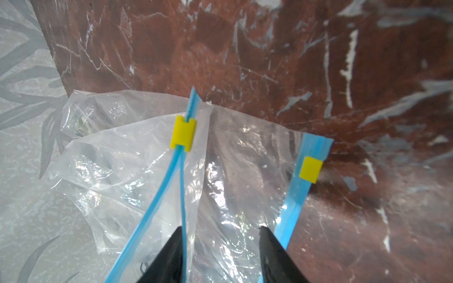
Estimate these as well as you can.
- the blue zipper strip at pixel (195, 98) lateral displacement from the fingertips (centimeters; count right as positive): -2.4
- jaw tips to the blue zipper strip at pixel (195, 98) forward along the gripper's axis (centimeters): 8.0
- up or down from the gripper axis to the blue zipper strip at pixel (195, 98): up
